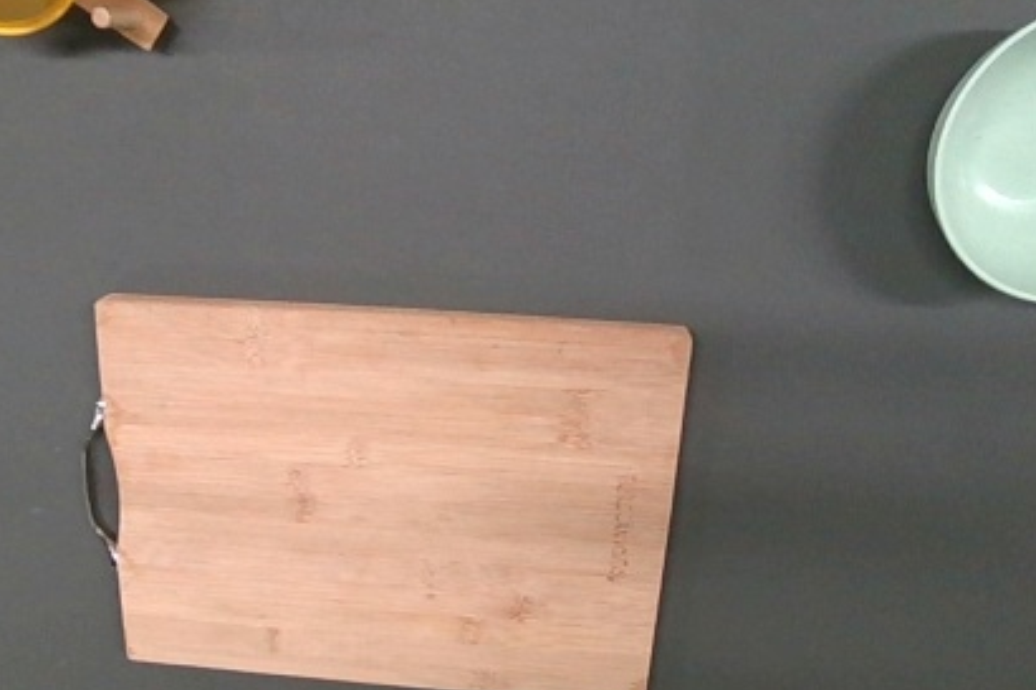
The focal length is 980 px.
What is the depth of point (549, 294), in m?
0.534
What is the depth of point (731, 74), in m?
0.489
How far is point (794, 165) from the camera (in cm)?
50.0
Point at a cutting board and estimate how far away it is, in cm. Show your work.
Position in the image: (372, 496)
Opposite edges: (116, 481), (668, 516)
Apparent size = sqrt((668 - 116)^2 + (516 - 481)^2) = 553 px
Actual size ≈ 32.5 cm
Distance from the camera = focal length * actual size / apparent size = 980 * 32.5 / 553 = 57.6 cm
